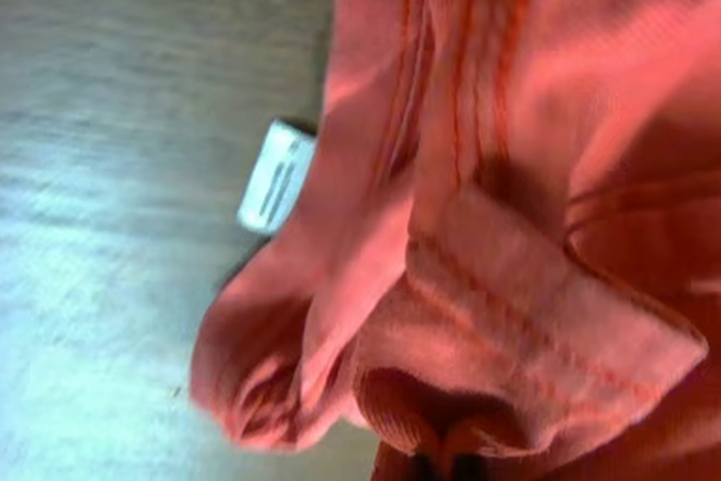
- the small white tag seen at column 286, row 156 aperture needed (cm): 1.3
